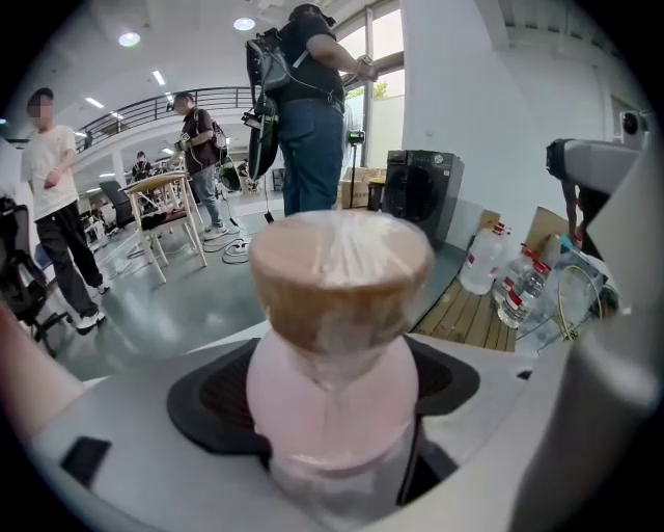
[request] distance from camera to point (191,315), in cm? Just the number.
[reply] 67.6
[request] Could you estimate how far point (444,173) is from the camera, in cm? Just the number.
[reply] 92.3
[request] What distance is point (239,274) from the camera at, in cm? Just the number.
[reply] 98.5
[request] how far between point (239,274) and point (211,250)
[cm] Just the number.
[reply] 58.7
